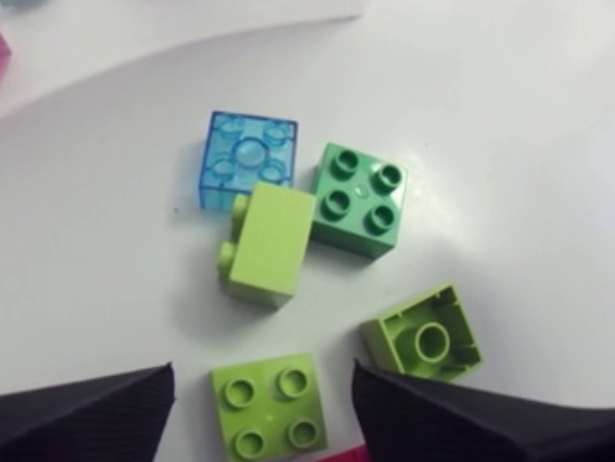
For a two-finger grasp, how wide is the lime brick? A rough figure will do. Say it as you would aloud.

Three centimetres

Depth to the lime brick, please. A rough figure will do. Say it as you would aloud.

Twelve centimetres

